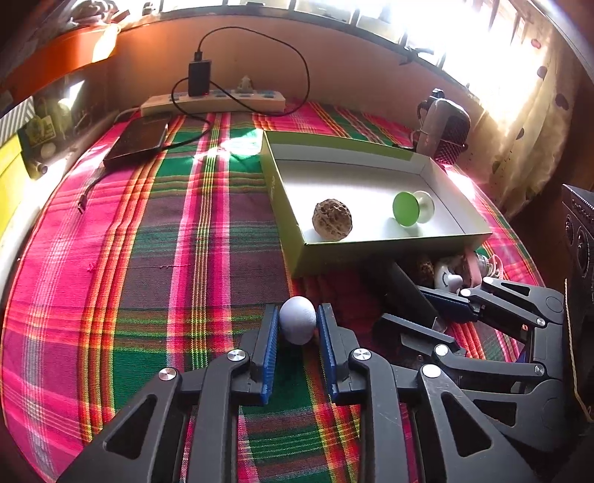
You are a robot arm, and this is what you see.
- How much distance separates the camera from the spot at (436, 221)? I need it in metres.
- around 0.231 m
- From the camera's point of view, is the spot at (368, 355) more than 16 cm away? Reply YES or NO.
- NO
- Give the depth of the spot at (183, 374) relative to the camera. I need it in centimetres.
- around 6.9 cm
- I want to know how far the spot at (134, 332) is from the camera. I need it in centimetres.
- around 10.3 cm
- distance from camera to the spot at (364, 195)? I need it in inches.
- around 8.8 in
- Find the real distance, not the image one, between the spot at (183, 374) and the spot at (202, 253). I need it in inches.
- around 3.6 in
